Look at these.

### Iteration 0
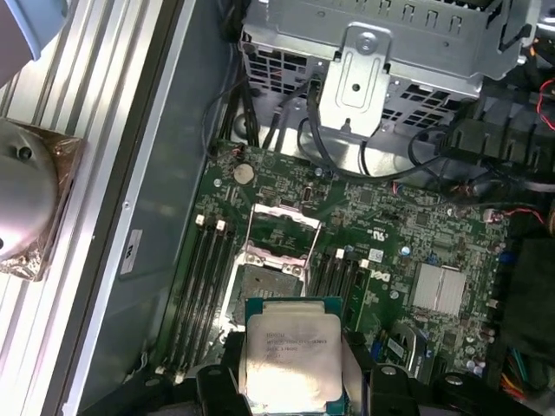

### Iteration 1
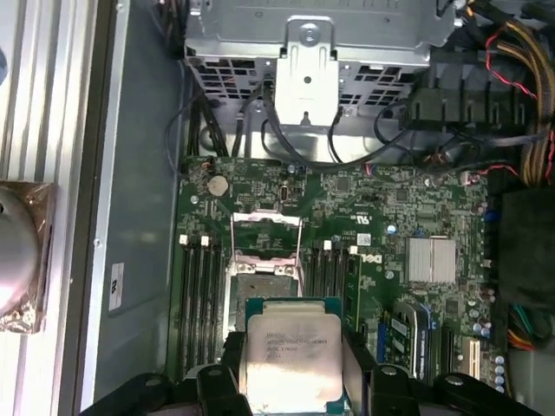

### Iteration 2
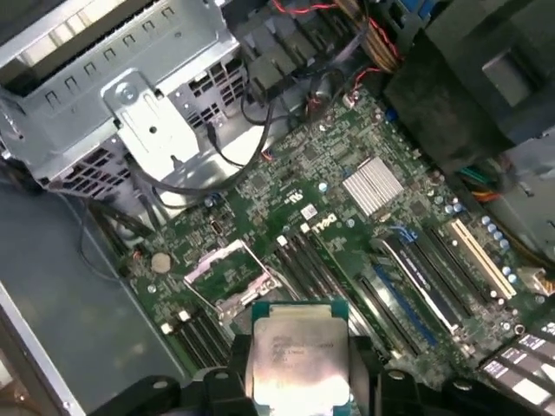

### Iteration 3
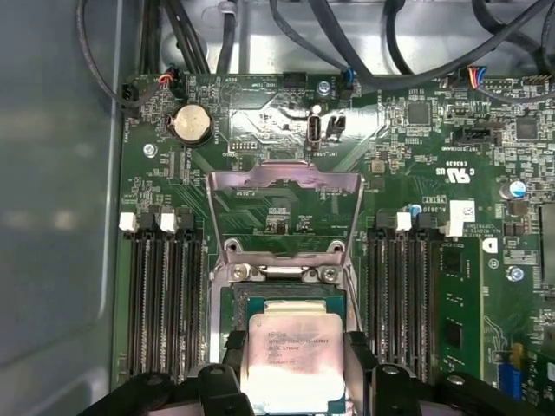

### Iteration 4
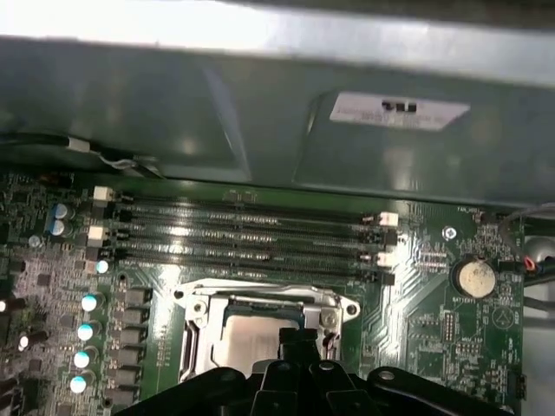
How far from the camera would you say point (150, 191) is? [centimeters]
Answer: About 19 centimeters
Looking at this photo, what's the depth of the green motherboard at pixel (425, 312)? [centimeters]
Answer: About 19 centimeters
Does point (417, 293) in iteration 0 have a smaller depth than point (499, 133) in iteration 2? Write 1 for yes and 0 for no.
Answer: 0
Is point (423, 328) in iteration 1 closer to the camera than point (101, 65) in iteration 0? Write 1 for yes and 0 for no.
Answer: 1
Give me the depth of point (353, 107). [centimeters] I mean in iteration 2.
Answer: About 34 centimeters
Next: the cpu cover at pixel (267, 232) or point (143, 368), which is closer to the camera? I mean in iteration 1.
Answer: Point (143, 368)
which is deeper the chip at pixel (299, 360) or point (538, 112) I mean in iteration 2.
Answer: Point (538, 112)
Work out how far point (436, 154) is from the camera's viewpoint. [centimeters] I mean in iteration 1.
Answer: About 33 centimeters
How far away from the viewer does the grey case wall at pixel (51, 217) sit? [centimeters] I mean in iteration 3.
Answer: About 14 centimeters
